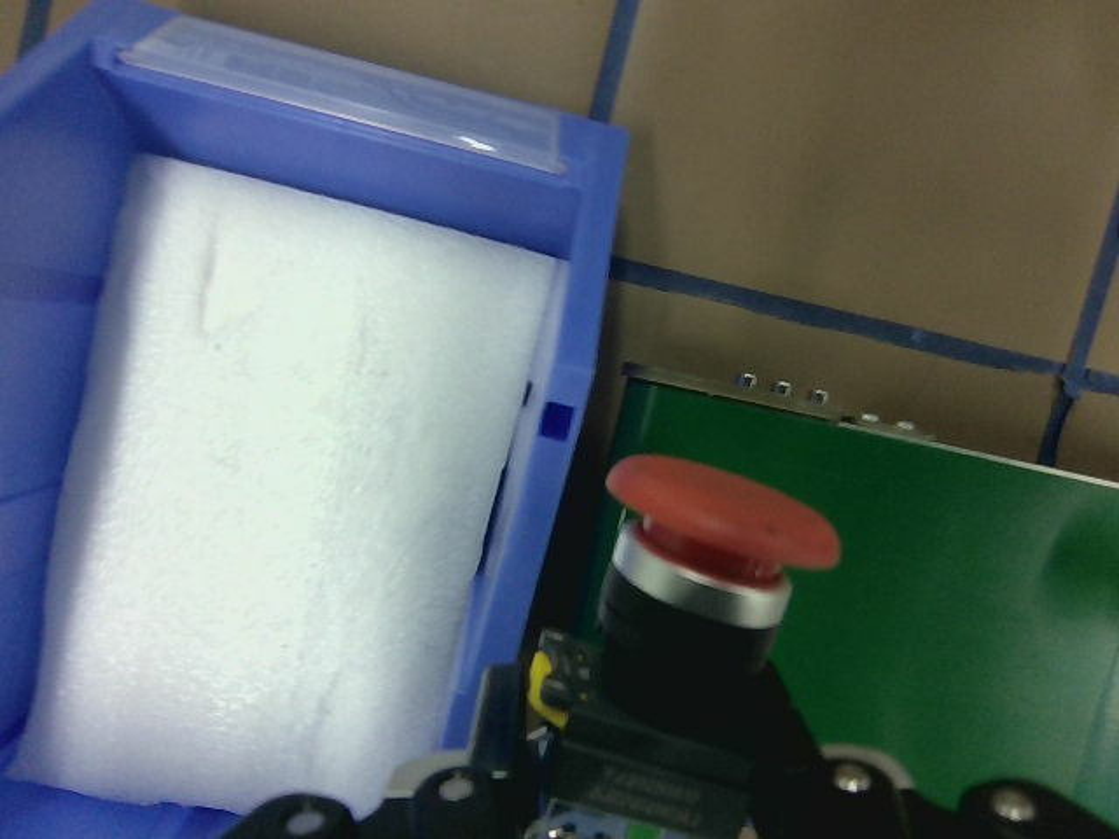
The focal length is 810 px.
Starting at the camera, which would the arm touch after the shorter straight move, the red-capped button located at (717, 523) or the white foam?
the red-capped button
If a portrait-mode effect kept the foreground crisp and blurred the background, which of the white foam or the red-capped button located at (717, 523) would end up sharper?
the red-capped button
If the red-capped button located at (717, 523) is dragged toward the white foam, which side of the red-capped button located at (717, 523) trails, left or right?
right
If the white foam were pushed a little toward the right edge of the frame, would it get farther from the centre?
no
Trimming the image upward from its lower edge, which of the white foam or the red-capped button located at (717, 523) is the first to be trimmed off?
the red-capped button
